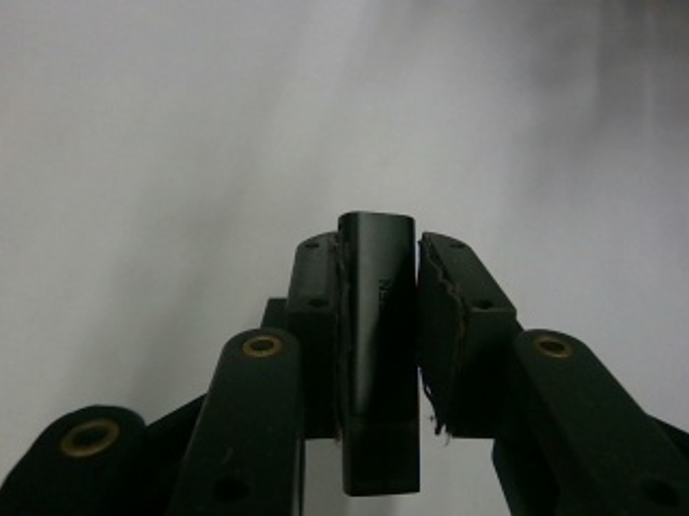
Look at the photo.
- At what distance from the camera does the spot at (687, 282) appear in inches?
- 6.1 inches
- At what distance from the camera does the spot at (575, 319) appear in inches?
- 6.0 inches
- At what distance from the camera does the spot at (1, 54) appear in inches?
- 7.5 inches
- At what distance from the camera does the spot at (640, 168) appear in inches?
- 6.8 inches
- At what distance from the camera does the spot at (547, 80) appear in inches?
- 7.4 inches
